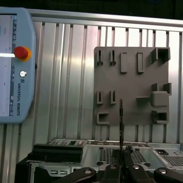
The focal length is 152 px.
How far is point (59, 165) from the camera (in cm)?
24.3
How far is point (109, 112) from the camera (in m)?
0.410
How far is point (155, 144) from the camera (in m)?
0.408
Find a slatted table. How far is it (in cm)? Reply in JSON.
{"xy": [66, 95], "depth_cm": 41.2}
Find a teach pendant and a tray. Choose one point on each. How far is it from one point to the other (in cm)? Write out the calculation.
Teach pendant: pixel (9, 64), depth: about 37.4 cm
Tray: pixel (131, 68), depth: about 41.8 cm
Difference across the image: about 31.1 cm
Depth difference = 41.8 - 37.4 = 4.4 cm
Straight-line distance = sqrt(difference across the image^2 + depth difference^2) = sqrt(31.1^2 + 4.4^2) = 31.4 cm
